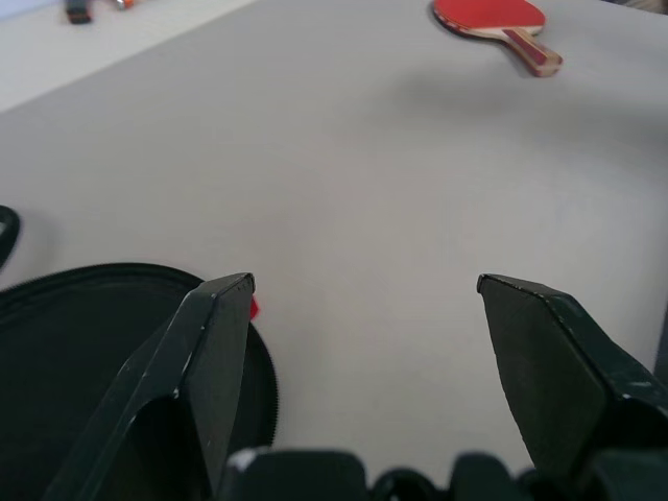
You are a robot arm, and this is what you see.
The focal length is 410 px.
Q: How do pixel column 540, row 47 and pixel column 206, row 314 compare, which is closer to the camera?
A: Pixel column 206, row 314.
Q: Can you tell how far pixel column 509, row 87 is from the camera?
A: Approx. 16.9 inches.
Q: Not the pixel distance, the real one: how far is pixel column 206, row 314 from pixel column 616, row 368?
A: Approx. 2.6 inches.
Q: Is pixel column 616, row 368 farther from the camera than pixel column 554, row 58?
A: No.
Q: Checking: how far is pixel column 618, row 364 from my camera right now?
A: Approx. 2.5 inches.
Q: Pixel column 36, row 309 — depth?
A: Approx. 8.9 inches.
